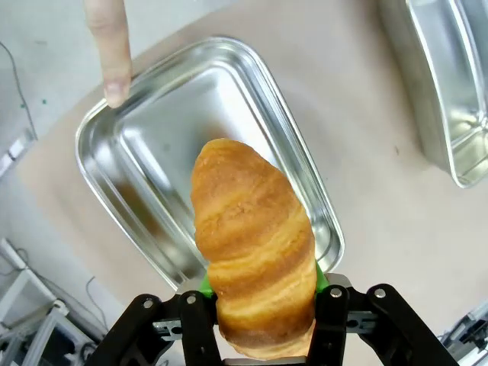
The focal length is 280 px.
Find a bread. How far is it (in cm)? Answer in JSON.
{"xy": [255, 235], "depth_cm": 10.0}
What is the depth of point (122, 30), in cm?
11.2
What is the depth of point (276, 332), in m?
0.10
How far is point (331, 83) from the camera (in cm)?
20.0
